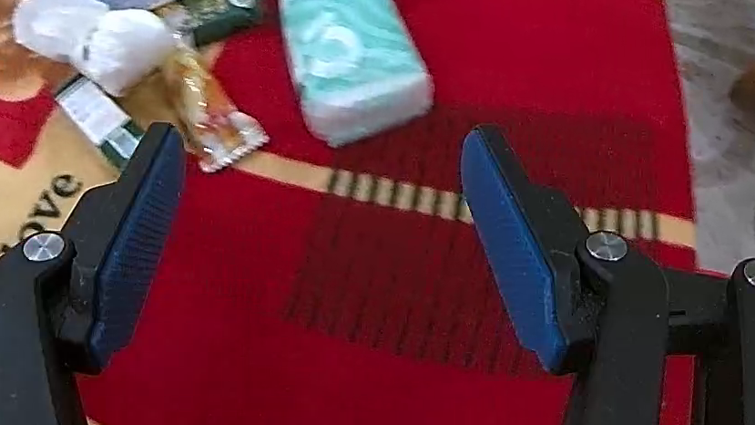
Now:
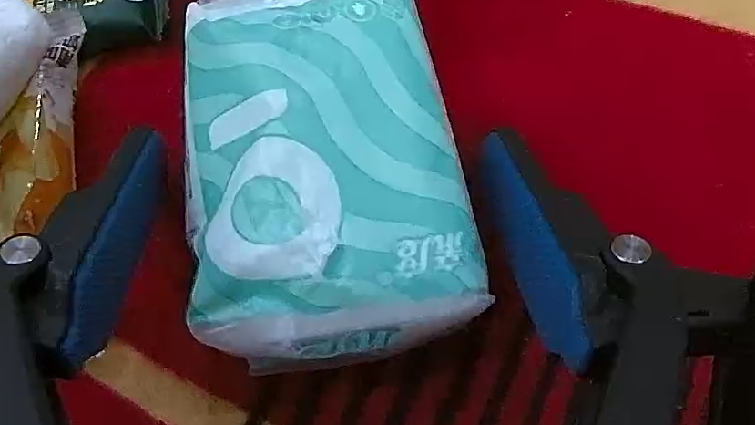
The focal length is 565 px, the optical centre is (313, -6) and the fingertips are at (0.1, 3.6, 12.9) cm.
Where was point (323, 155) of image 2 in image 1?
[351, 29]
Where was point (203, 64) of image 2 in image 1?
[292, 13]
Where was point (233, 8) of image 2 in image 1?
out of view
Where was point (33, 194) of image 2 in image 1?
[202, 98]
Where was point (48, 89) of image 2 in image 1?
[194, 56]
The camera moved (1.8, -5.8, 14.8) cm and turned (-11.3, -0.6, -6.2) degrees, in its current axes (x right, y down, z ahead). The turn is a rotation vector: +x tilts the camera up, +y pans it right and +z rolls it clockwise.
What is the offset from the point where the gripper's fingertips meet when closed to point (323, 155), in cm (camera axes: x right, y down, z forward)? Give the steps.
Match in image 1: (351, 29)
Lens distortion: small
Corrected for the turn = (351, 29) rotated by (11.3, 0.6, 6.2) degrees = (359, -78)
Shift in y = -78 - 155 = -233 px
Pixels from centre = -78 - (-6) = -72 px
Depth = (focal length * move down - pixels from centre * move ahead) / shift = (565 * (-5.8) - (-72) * 14.8) / (-233) = (-3277 - (-1065.6)) / (-233) = -2211.4 / (-233) = 9.5 cm
Right of the camera = (x - centre x) * depth / focal length = (323 - 313) * 9.5 / 565 = 0.2 cm
Down from the camera = (y - centre y) * depth / focal length = (155 - (-6)) * 9.5 / 565 = 2.7 cm
From the fingertips = (right, down, depth) - fingertips = (0.2, 2.7, 9.5) - (0.1, 3.6, 12.9) = (0.1, -0.9, -3.4) cm
Between the fingers? maybe
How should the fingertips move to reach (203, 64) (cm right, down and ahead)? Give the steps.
Match in image 1: (292, 13)
Lens distortion: small
Corrected for the turn = (292, 13) rotated by (11.3, 0.6, 6.2) degrees = (302, -101)
Shift in y = -101 - 64 = -165 px
Pixels from centre = -101 - (-6) = -95 px
Depth = (focal length * move down - pixels from centre * move ahead) / shift = (565 * (-5.8) - (-95) * 14.8) / (-165) = (-3277 - (-1406)) / (-165) = -1871 / (-165) = 11.3 cm
Right of the camera = (x - centre x) * depth / focal length = (203 - 313) * 11.3 / 565 = -2.2 cm
Down from the camera = (y - centre y) * depth / focal length = (64 - (-6)) * 11.3 / 565 = 1.4 cm
From the fingertips = (right, down, depth) - fingertips = (-2.2, 1.4, 11.3) - (0.1, 3.6, 12.9) = (-2.3, -2.2, -1.6) cm
Between the fingers? no
